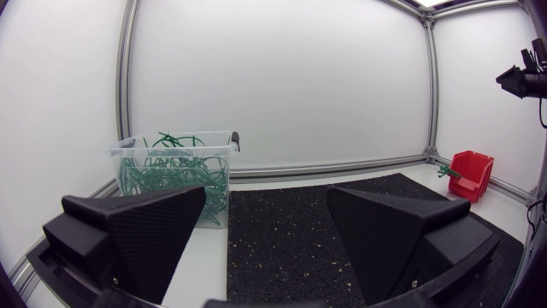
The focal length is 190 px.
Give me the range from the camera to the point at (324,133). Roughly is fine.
26 inches
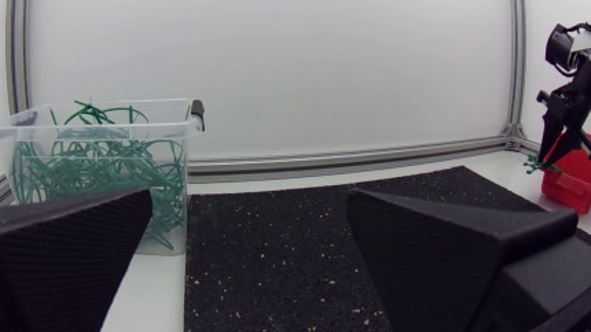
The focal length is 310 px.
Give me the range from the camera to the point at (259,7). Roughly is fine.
22 inches
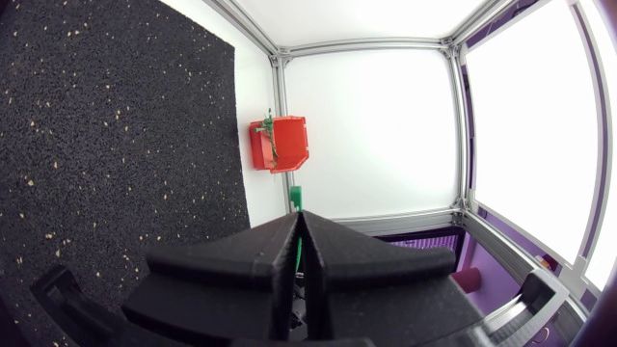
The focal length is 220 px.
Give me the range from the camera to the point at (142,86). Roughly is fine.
9 inches
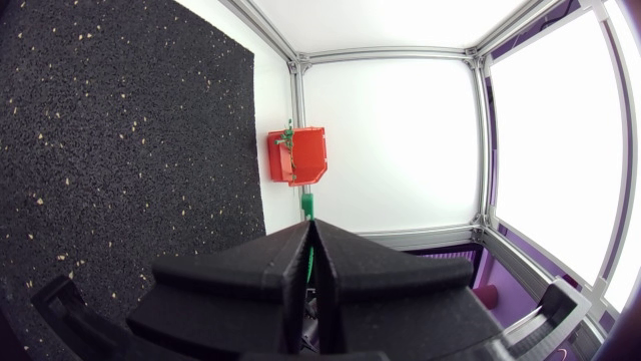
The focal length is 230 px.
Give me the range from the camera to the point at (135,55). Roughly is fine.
7 inches
